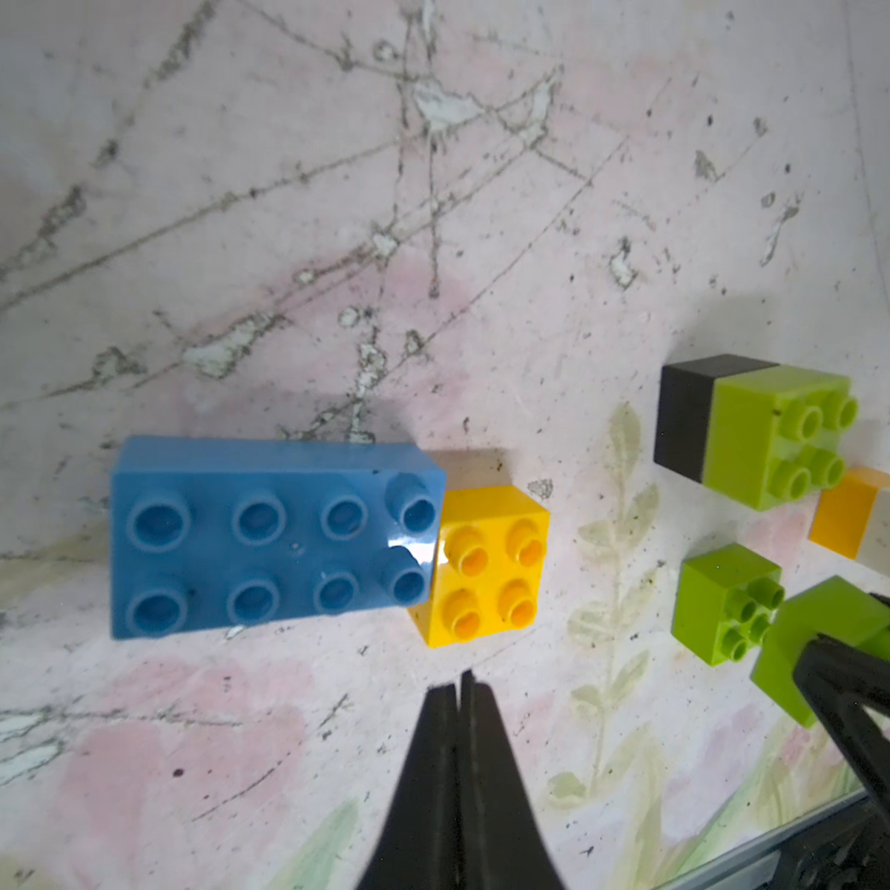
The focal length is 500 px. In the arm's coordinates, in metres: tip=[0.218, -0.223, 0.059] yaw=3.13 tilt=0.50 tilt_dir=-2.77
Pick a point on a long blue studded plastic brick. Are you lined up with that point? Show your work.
Long blue studded plastic brick: pixel (256, 532)
Spot straight below the gripper: (380, 588)
Error right in the image ≈ -0.030 m
Error up in the image ≈ 0.033 m
Image right, in the arm's axes = (cos(yaw), sin(yaw)) = (cos(3.13), sin(3.13)) = (-1.000, 0.012)
Image up, in the arm's axes = (-sin(yaw), cos(yaw)) = (-0.012, -1.000)
Move = error right × image right + error up × image up = -0.030 × (-1.000, 0.012) + 0.033 × (-0.012, -1.000) = (0.030, -0.033) m
New position = tip + move = (0.218, -0.223) + (0.030, -0.033) = (0.248, -0.256) m
Length of the move = √(0.030² + (-0.033)²) = 0.045 m
Lined up (within 0.02 m)? 0.045 ≥ 0.02, so no
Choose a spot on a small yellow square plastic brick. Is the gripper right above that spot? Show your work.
Small yellow square plastic brick: pixel (494, 521)
Spot straight below the gripper: (380, 588)
Error right in the image ≈ 0.023 m
Error up in the image ≈ 0.022 m
Image right, in the arm's axes = (cos(yaw), sin(yaw)) = (cos(3.13), sin(3.13)) = (-1.000, 0.012)
Image up, in the arm's axes = (-sin(yaw), cos(yaw)) = (-0.012, -1.000)
Move = error right × image right + error up × image up = 0.023 × (-1.000, 0.012) + 0.022 × (-0.012, -1.000) = (-0.023, -0.022) m
New position = tip + move = (0.218, -0.223) + (-0.023, -0.022) = (0.195, -0.245) m
Length of the move = √((-0.023)² + (-0.022)²) = 0.032 m
Lined up (within 0.02 m)? 0.032 ≥ 0.02, so no
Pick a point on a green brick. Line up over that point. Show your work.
Green brick: pixel (731, 591)
Spot straight below the gripper: (380, 588)
Error right in the image ≈ 0.118 m
Error up in the image ≈ -0.023 m
Image right, in the arm's axes = (cos(yaw), sin(yaw)) = (cos(3.13), sin(3.13)) = (-1.000, 0.012)
Image up, in the arm's axes = (-sin(yaw), cos(yaw)) = (-0.012, -1.000)
Move = error right × image right + error up × image up = 0.118 × (-1.000, 0.012) + (-0.023) × (-0.012, -1.000) = (-0.118, 0.024) m
New position = tip + move = (0.218, -0.223) + (-0.118, 0.024) = (0.100, -0.199) m
Length of the move = √((-0.118)² + 0.024²) = 0.120 m
Already lined up (within 0.02 m)? 0.120 ≥ 0.02, so no
